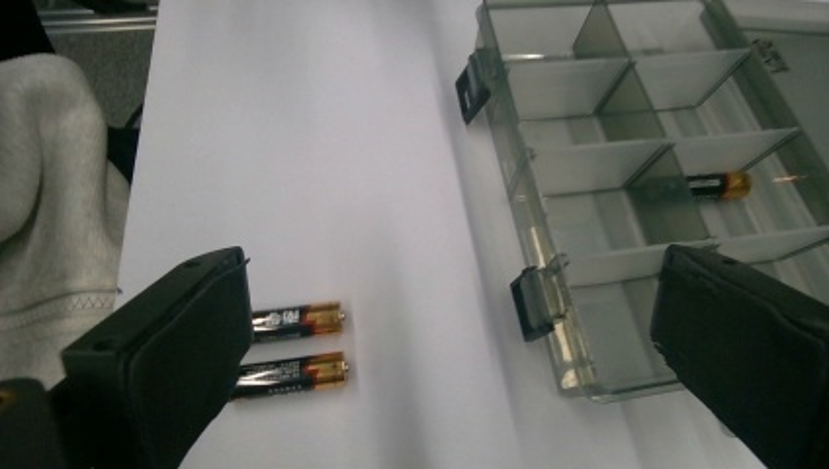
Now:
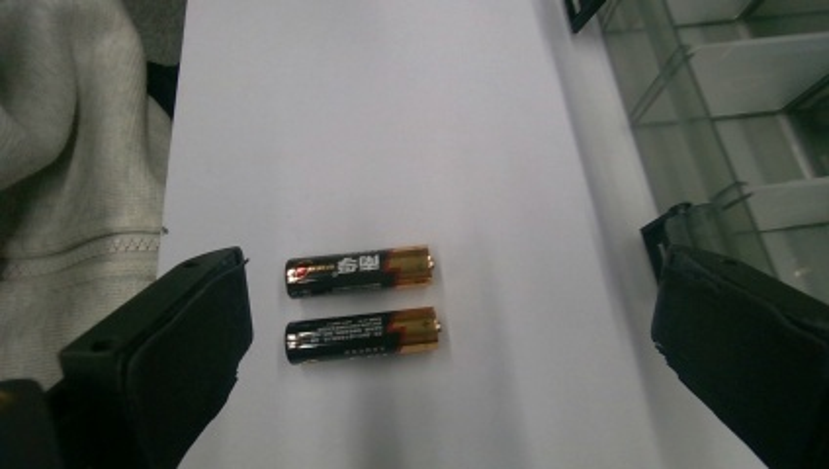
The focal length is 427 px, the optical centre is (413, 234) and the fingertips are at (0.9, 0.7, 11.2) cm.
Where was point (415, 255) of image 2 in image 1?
[328, 309]
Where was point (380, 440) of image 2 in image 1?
[299, 464]
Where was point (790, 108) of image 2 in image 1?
[626, 185]
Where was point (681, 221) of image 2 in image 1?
[528, 282]
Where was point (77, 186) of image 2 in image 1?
[38, 250]
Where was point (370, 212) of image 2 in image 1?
[295, 273]
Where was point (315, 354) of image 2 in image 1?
[244, 393]
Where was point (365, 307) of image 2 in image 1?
[286, 353]
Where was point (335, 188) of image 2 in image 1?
[267, 253]
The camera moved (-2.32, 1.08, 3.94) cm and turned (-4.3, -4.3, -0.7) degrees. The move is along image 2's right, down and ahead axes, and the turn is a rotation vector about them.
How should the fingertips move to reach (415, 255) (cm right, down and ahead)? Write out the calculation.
In image 1: (328, 309)
Lens distortion: small
With the camera's turn undone = (328, 309) rotated by (4.3, 4.3, 0.7) degrees = (361, 275)
Shift in x = 361 - 415 = -54 px
Pixels from centre = 361 - 413 = -52 px
Depth = (focal length · move right - pixels from centre · move ahead) / shift = (427 · (-2.32) - (-52) · 3.94) / (-54) = (-990.64 - (-204.88)) / (-54) = -785.76 / (-54) = 14.6 cm
Right of the camera = (x - centre x) · depth / focal length = (415 - 413) · 14.6 / 427 = 0.1 cm
Down from the camera = (y - centre y) · depth / focal length = (255 - 234) · 14.6 / 427 = 0.7 cm
Offset = (right, down, depth) - fingertips = (0.1, 0.7, 14.6) - (0.9, 0.7, 11.2) = (-0.8, 0.0, 3.4) cm
Between the fingers? no
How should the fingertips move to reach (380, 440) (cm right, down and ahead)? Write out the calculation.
In image 1: (299, 464)
Lens distortion: small
With the camera's turn undone = (299, 464) rotated by (4.3, 4.3, 0.7) degrees = (334, 420)
Shift in x = 334 - 380 = -46 px
Pixels from centre = 334 - 413 = -79 px
Depth = (focal length · move right - pixels from centre · move ahead) / shift = (427 · (-2.32) - (-79) · 3.94) / (-46) = (-990.64 - (-311.26)) / (-46) = -679.38 / (-46) = 14.8 cm
Right of the camera = (x - centre x) · depth / focal length = (380 - 413) · 14.8 / 427 = -1.1 cm
Down from the camera = (y - centre y) · depth / focal length = (440 - 234) · 14.8 / 427 = 7.1 cm
Offset = (right, down, depth) - fingertips = (-1.1, 7.1, 14.8) - (0.9, 0.7, 11.2) = (-2.0, 6.4, 3.6) cm
Between the fingers? no
